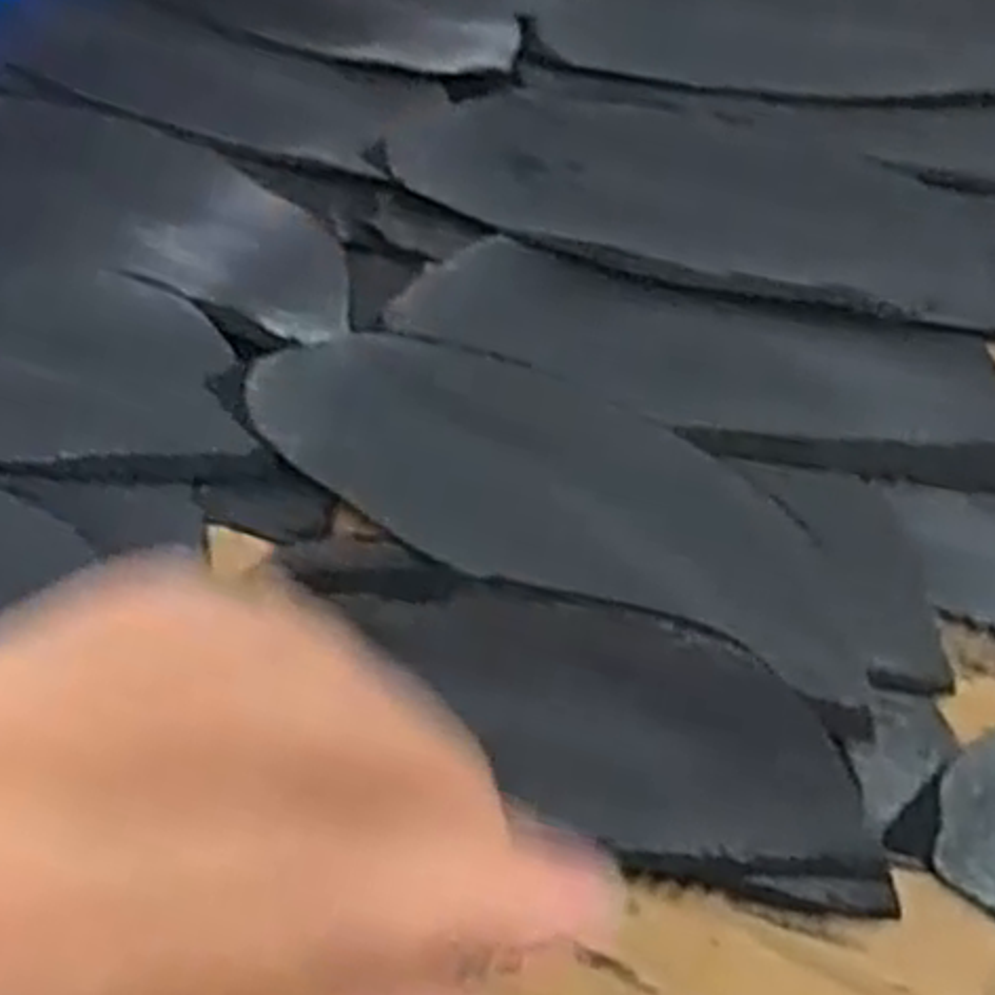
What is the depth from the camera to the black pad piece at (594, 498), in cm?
28.5
